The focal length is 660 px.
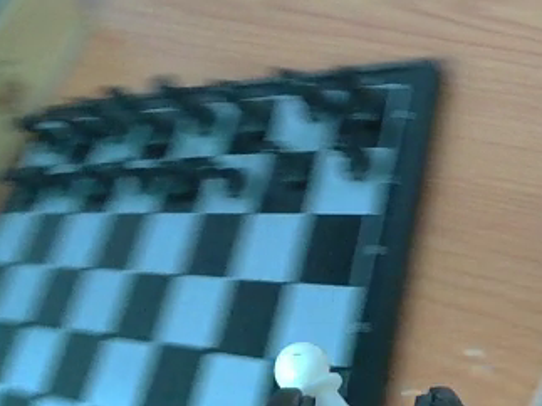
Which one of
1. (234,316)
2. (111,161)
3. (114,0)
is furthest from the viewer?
(114,0)

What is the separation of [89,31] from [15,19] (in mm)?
52

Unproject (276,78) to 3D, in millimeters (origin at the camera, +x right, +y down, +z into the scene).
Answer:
(3, -64, 336)

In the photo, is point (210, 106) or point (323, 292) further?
point (210, 106)

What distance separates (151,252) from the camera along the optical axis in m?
0.33

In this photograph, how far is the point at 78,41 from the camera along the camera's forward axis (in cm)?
50.2

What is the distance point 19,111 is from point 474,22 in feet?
1.06

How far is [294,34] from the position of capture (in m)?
0.37

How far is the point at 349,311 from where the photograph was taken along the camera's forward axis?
25.5 cm

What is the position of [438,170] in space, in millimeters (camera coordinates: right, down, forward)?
(73, -14, 278)

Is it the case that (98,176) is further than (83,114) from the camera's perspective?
No

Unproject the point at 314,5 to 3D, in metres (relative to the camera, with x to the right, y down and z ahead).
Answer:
(0.025, -0.112, 0.373)

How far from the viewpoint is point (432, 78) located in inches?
11.15

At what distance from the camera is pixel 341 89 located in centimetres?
30.3

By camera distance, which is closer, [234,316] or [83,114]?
[234,316]

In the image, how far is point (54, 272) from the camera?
36.7cm

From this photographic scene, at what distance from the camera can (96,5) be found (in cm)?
51.3

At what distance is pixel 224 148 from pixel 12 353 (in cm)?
15.1

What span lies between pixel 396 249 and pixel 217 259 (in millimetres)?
89

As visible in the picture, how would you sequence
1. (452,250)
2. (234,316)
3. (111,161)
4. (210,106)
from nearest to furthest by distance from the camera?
(452,250) < (234,316) < (210,106) < (111,161)

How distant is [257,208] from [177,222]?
0.05m

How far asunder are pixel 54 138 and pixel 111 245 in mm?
103

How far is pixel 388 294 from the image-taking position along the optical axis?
249 mm
